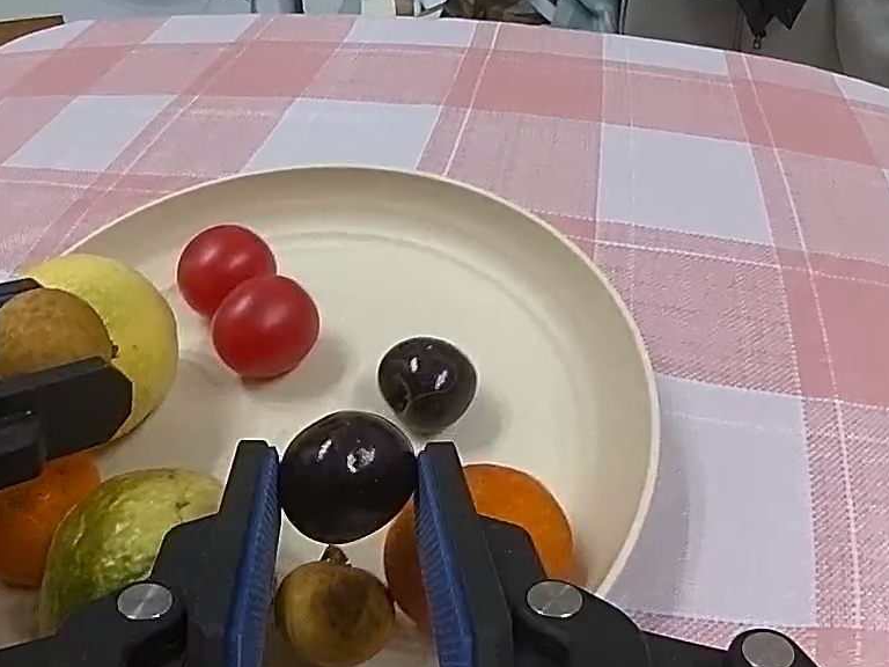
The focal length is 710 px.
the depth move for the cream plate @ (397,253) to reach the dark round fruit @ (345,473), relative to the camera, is closer
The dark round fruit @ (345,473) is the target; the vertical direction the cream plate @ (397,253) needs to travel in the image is down.
